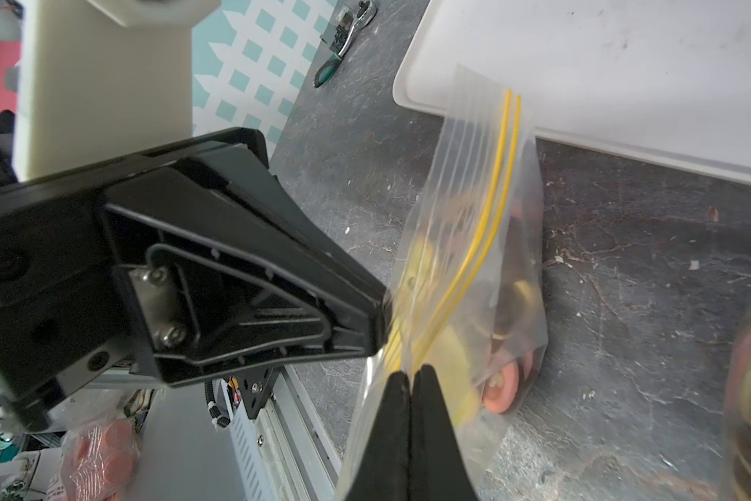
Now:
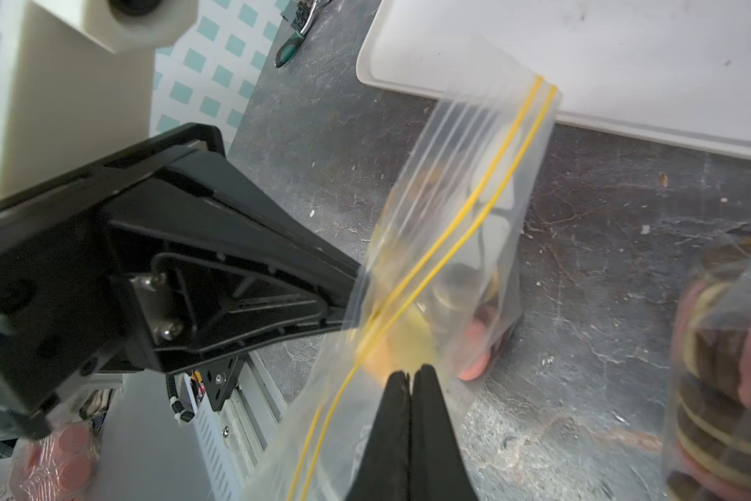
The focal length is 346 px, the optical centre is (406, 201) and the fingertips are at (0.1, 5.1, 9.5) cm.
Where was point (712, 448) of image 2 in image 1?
out of view
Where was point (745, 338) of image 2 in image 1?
out of view
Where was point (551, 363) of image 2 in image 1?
[592, 398]
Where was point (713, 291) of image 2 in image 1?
out of view
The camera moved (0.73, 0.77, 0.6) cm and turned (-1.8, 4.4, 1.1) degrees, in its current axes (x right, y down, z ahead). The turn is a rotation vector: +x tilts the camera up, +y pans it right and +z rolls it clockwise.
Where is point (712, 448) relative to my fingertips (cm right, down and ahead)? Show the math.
Same point in image 1: out of view, so can't triangulate
Depth ~ 10.3 cm
Right of the camera ~ 9.1 cm
Down from the camera ~ 6.9 cm
From the fingertips = (right, down, depth) - fingertips = (9.1, 6.9, 10.3) - (0.1, 5.1, 9.5) = (9.0, 1.8, 0.8) cm
Between the fingers? no
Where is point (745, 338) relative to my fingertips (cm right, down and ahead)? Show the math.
Same point in image 1: out of view, so can't triangulate
Depth ~ 9.4 cm
Right of the camera ~ 9.3 cm
Down from the camera ~ 3.5 cm
From the fingertips = (right, down, depth) - fingertips = (9.3, 3.5, 9.4) - (0.1, 5.1, 9.5) = (9.2, -1.6, -0.1) cm
Between the fingers? no
